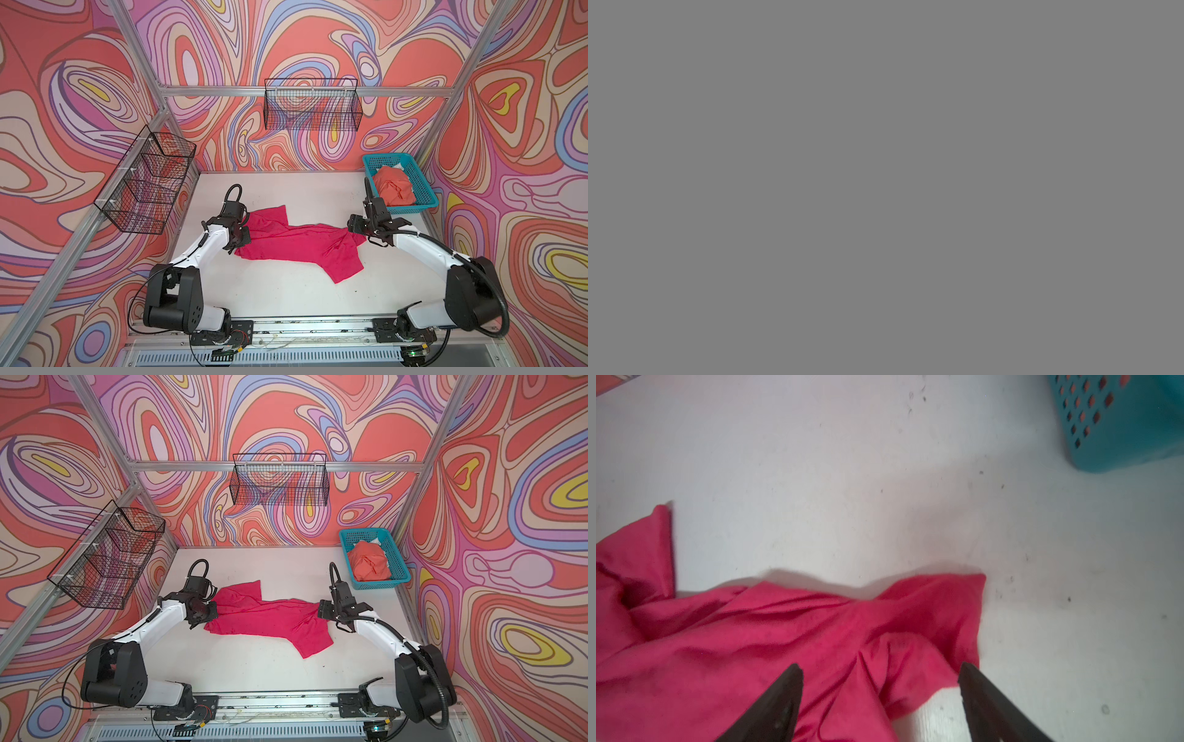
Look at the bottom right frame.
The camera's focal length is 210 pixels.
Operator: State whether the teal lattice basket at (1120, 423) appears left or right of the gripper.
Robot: Right.
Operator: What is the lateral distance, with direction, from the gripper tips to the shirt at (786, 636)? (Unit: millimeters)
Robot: Left: 87 mm.
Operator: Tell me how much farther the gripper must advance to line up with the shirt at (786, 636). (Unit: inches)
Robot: 3.3 in.
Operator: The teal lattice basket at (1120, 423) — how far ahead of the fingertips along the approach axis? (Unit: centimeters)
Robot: 6.9 cm.
